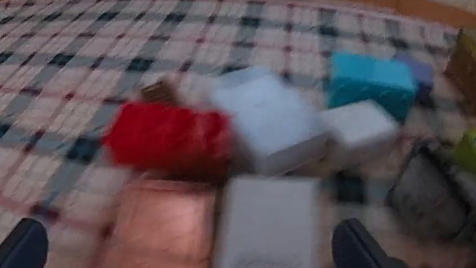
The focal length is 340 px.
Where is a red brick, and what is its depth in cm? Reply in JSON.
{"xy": [166, 134], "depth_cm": 17.0}
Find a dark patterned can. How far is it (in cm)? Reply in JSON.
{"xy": [426, 197], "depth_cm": 13.8}
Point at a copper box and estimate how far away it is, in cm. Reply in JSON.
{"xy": [157, 248], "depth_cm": 14.3}
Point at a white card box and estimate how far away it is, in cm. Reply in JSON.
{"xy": [263, 265], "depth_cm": 12.3}
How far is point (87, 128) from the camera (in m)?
0.232
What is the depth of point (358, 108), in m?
0.202
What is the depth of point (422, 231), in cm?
14.4
